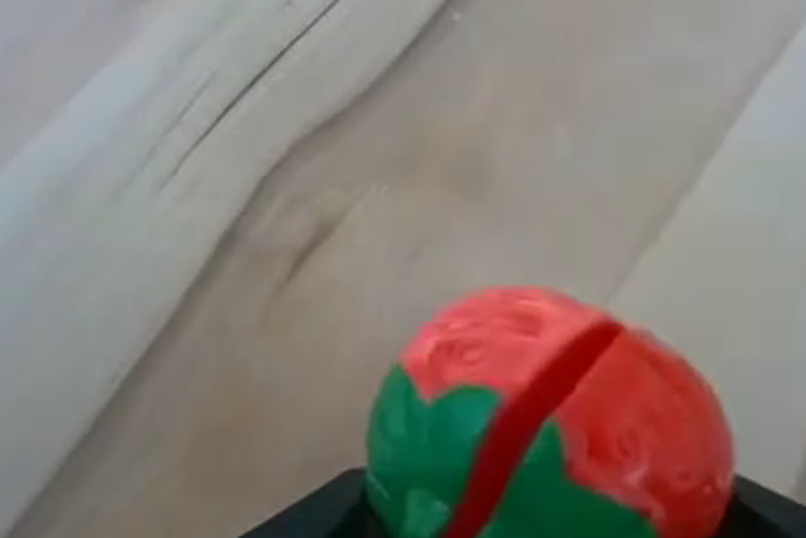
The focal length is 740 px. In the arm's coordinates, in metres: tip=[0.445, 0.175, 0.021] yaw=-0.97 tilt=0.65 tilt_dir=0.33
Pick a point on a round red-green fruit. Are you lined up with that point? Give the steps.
Round red-green fruit: at (552, 463)
Where the gripper would land, going straight down: (543, 502)
Offset right in the image: about -0.008 m
Offset up in the image: about 0.001 m
Image right, in the arm's axes = (cos(yaw), sin(yaw)) = (cos(-0.97), sin(-0.97)) = (0.565, -0.825)
Image up, in the arm's axes = (-sin(yaw), cos(yaw)) = (0.825, 0.565)
Move = offset right * image right + offset up * image up = -0.008 * (0.565, -0.825) + 0.001 * (0.825, 0.565) = (-0.004, 0.007) m
Goal = tip + move = (0.445, 0.175) + (-0.004, 0.007) = (0.441, 0.182) m
Length of the move = sqrt((-0.004)^2 + 0.007^2) = 0.008 m
Lined up (within 0.02 m)? 0.008 < 0.02, so yes
